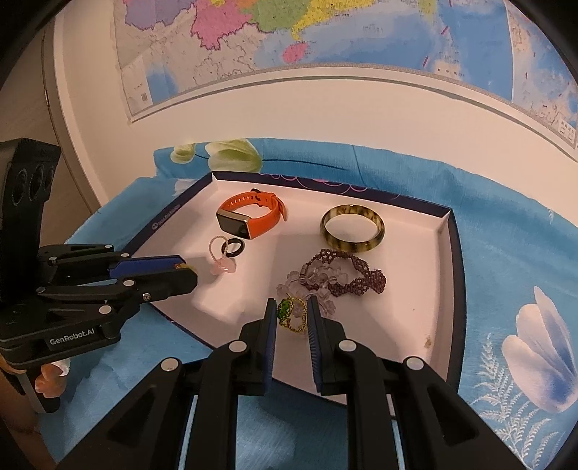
Input: Ranking the spot at x=297, y=384 and the spot at x=350, y=278 by distance from the camera, which comes out farther?
[1] the spot at x=350, y=278
[2] the spot at x=297, y=384
Output: [1]
Input: Are the camera and the spot at x=123, y=295 separated by more than 7.6in?
[1] Yes
[2] No
Output: [2]
Input: Which of the spot at x=349, y=259 and the spot at x=369, y=213 is at the greater distance from the camera?
[1] the spot at x=349, y=259
[2] the spot at x=369, y=213
Output: [2]
Input: Tell me how far into the scene the spot at x=125, y=354 sits, measured from the camera.
[1] 5.4in
[2] 2.1in
[3] 3.3in
Output: [1]
